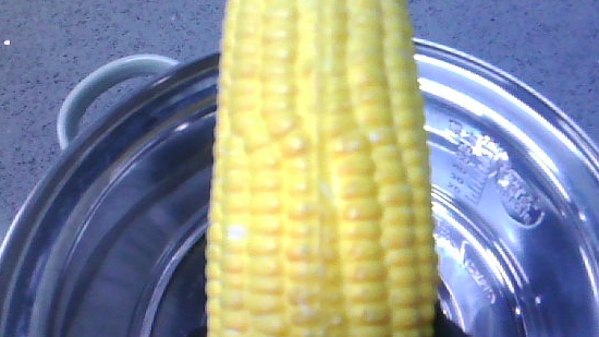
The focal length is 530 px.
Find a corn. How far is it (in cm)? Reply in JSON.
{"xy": [317, 241], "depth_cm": 9.1}
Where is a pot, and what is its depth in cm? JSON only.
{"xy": [535, 296], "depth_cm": 22.3}
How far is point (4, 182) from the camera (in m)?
0.381
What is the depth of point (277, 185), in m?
0.093
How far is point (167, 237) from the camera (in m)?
0.262
